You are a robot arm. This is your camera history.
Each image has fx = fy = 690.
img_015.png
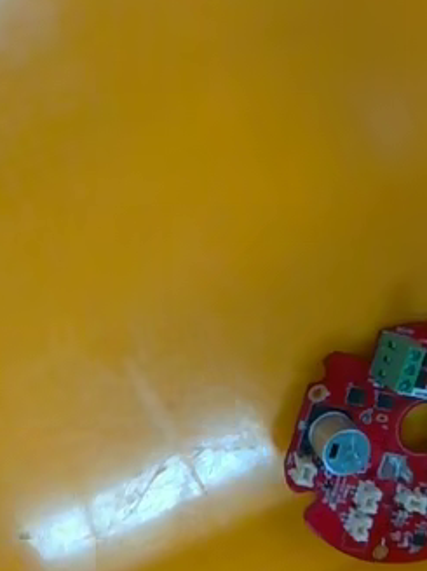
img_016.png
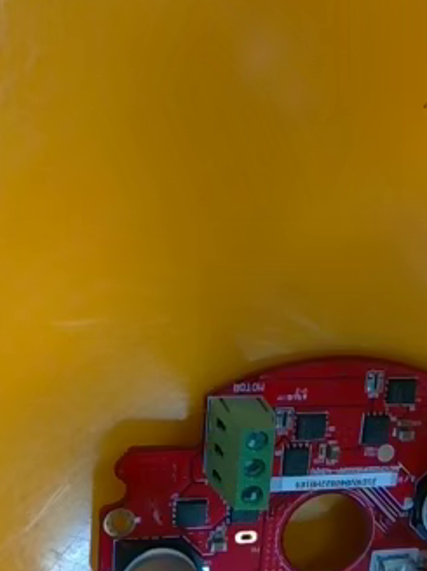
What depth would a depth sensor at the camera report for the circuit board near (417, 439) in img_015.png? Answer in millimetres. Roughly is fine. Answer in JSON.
{"result_mm": 242}

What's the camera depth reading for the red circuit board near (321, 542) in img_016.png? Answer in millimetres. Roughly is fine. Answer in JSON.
{"result_mm": 139}

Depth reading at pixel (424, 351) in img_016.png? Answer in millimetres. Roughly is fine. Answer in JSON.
{"result_mm": 136}

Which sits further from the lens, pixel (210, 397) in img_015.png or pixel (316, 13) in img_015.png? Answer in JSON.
{"result": "pixel (210, 397) in img_015.png"}

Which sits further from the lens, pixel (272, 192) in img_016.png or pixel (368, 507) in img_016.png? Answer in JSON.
{"result": "pixel (368, 507) in img_016.png"}

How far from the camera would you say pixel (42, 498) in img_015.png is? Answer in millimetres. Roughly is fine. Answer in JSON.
{"result_mm": 238}

